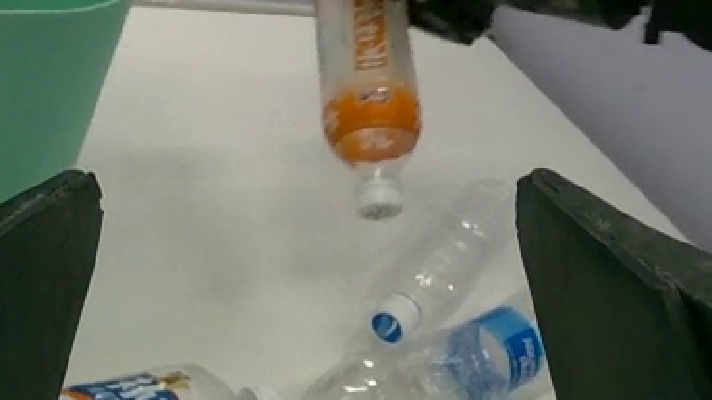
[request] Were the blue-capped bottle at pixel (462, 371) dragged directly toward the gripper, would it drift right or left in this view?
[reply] left
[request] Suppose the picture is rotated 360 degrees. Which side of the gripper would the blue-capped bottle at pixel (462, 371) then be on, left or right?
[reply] right
